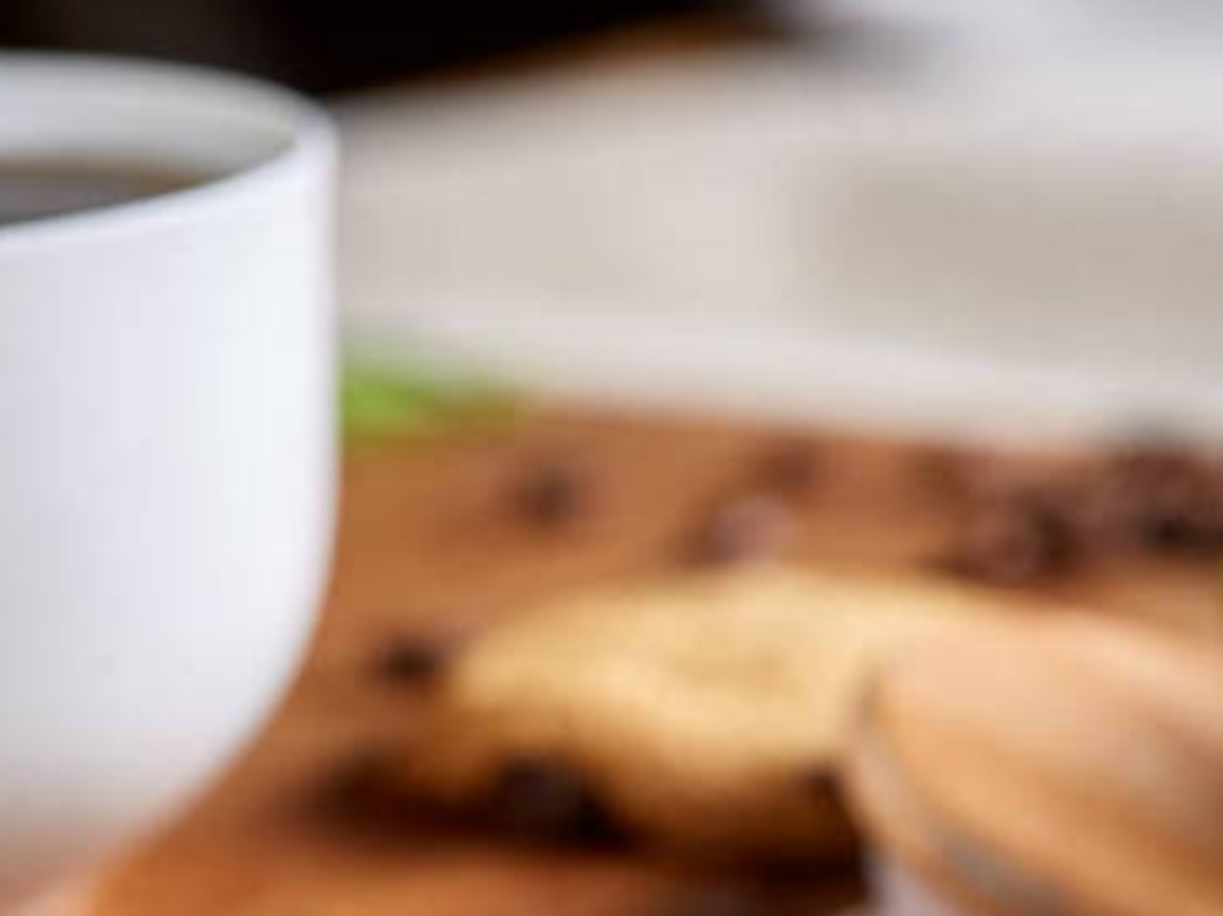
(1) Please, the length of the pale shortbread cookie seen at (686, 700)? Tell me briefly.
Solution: close to 63 mm
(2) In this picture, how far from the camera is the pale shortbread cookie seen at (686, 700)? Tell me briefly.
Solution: The depth is 458 mm.
